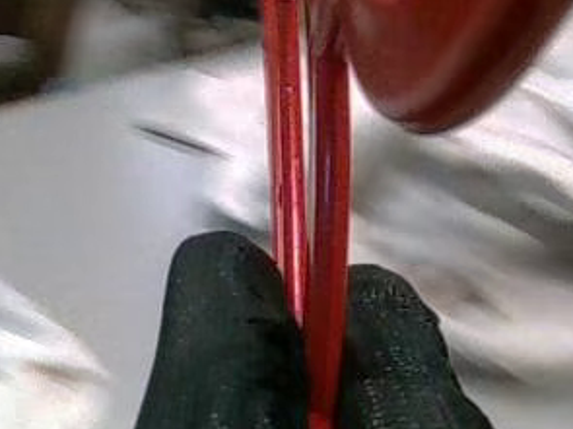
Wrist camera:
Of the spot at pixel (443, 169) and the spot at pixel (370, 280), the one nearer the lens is the spot at pixel (370, 280).
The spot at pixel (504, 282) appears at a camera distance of 0.304m.
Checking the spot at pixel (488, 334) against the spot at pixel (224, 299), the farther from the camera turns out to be the spot at pixel (488, 334).
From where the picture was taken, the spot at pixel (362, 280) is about 0.086m away.
